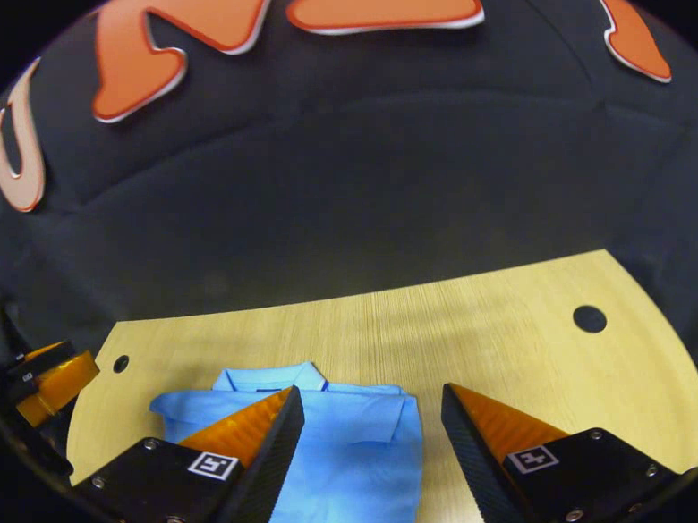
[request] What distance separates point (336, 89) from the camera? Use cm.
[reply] approx. 19.0 cm
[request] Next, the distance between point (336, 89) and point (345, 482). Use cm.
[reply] approx. 38.4 cm
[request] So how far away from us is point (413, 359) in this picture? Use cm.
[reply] approx. 29.9 cm
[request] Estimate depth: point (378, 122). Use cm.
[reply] approx. 21.3 cm
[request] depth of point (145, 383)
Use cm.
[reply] approx. 33.9 cm
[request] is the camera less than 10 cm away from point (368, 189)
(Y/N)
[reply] N
